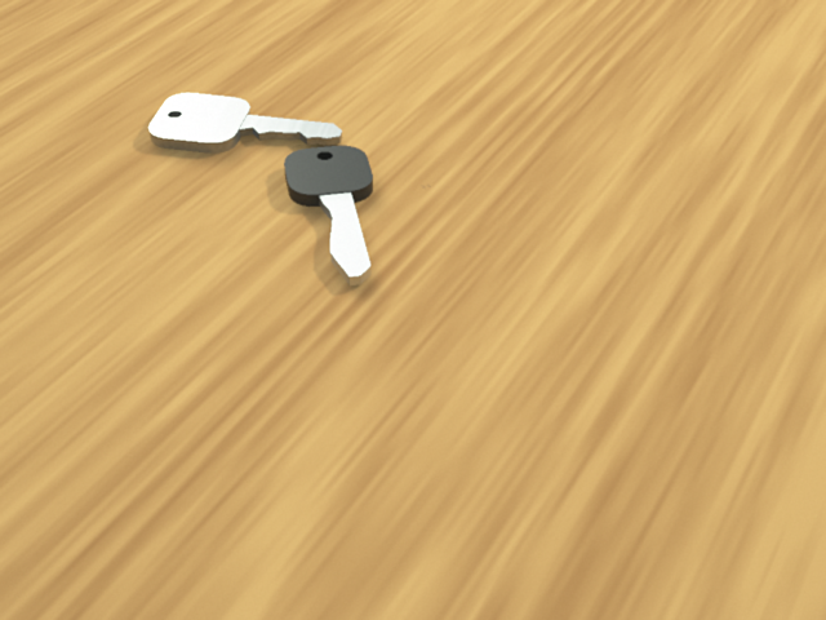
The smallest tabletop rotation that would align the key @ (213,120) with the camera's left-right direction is 10°.
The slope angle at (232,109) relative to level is 0°.
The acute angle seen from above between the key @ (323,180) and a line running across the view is 79°.
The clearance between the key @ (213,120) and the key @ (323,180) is 0.2 inches.
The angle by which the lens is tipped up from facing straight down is 50°.
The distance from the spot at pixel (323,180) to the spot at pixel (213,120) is 1.6 inches.
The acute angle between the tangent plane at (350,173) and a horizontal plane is 0°.
